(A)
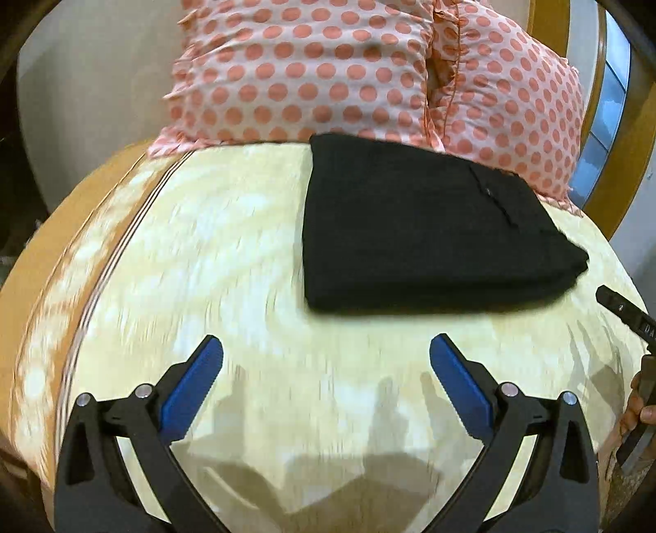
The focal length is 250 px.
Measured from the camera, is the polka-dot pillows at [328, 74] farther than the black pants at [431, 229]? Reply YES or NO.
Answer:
YES
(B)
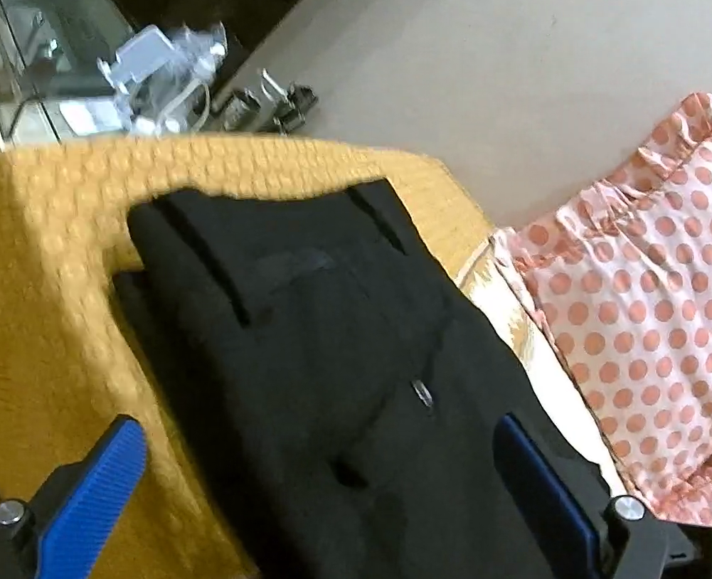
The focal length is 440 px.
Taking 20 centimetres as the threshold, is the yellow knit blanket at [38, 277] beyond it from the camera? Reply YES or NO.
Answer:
NO
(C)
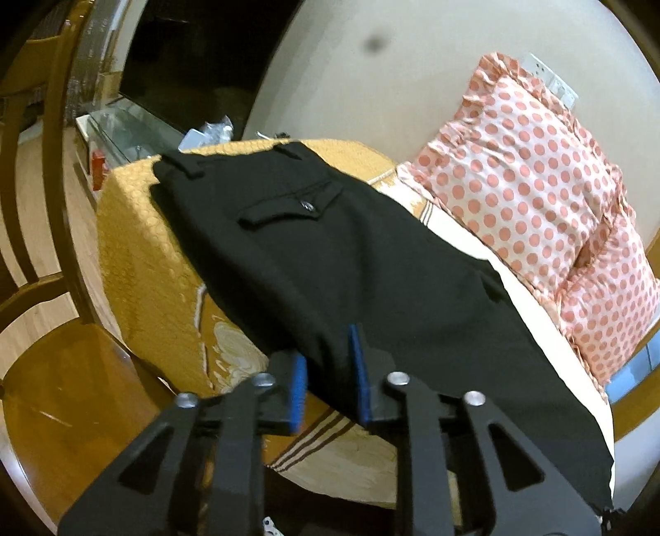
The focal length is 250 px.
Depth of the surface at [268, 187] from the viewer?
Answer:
Around 17.9 centimetres
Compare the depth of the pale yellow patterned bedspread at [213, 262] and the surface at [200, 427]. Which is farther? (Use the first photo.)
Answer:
The pale yellow patterned bedspread at [213, 262]
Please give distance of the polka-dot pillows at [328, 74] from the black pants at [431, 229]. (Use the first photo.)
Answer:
Around 28.0 centimetres
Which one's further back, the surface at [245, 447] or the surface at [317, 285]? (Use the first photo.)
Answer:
The surface at [317, 285]
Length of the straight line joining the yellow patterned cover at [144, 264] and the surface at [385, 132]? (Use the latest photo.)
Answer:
Around 63.6 centimetres
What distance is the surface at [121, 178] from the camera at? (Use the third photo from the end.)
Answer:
Around 27.7 centimetres
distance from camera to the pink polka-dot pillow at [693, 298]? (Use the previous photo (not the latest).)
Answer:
Around 44.9 centimetres
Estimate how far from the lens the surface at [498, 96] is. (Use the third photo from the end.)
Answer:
Around 28.6 centimetres
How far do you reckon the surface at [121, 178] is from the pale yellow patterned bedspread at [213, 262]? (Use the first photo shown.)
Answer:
Around 28.4 centimetres
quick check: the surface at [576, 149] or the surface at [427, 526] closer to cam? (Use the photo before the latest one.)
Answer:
The surface at [427, 526]
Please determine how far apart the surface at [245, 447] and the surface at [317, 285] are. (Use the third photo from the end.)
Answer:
Around 10.5 centimetres
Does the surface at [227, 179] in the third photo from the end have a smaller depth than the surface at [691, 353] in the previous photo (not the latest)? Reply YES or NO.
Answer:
YES
